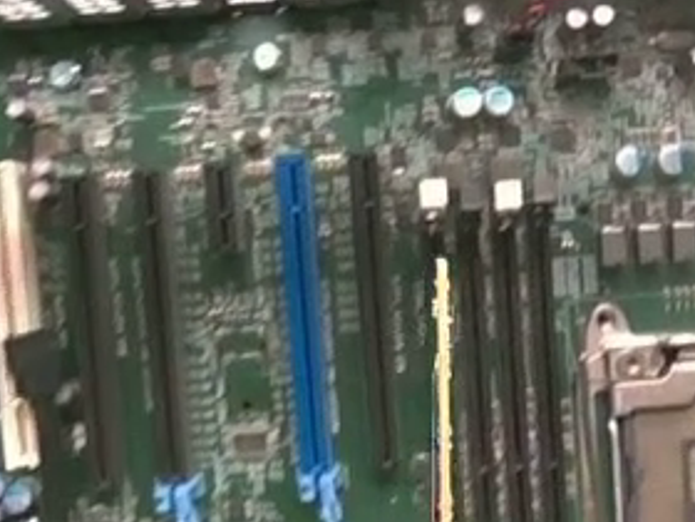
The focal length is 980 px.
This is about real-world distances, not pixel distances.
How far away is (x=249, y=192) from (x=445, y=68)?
0.067m

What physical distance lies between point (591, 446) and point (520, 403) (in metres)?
0.025

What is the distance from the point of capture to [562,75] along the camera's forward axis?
27.7 cm

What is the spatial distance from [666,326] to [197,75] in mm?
155

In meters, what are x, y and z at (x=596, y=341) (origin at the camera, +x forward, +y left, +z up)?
(0.284, -0.073, -0.024)

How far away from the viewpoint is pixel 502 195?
0.871 feet

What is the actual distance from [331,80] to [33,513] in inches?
6.11

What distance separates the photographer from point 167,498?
10.81 inches

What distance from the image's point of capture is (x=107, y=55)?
28.7 centimetres

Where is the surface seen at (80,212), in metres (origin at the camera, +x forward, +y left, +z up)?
(0.280, 0.075, 0.013)

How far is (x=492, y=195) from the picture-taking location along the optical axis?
280 millimetres

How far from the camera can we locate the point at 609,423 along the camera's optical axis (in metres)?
0.281

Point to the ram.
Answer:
(448, 446)

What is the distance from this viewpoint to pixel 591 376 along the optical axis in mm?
283

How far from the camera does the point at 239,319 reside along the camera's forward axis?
288mm
